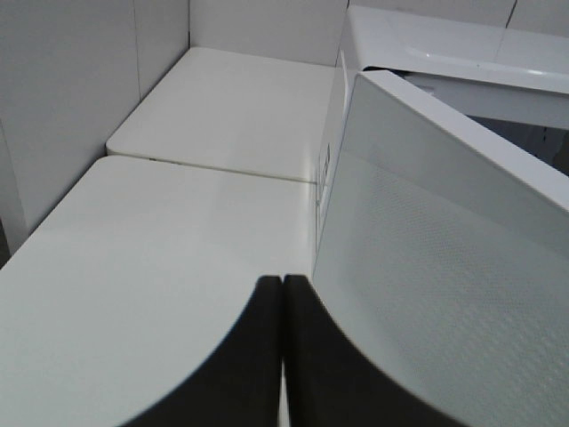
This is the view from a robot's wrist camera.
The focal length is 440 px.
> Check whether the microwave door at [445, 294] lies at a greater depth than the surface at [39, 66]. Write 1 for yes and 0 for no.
0
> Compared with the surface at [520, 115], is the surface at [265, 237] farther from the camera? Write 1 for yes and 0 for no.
1
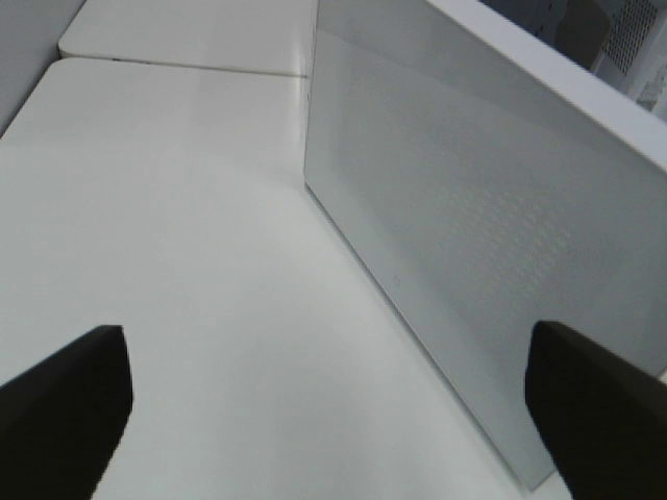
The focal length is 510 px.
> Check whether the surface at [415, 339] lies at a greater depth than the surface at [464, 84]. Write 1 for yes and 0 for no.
1
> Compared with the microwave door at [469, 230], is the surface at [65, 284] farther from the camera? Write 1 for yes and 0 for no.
1
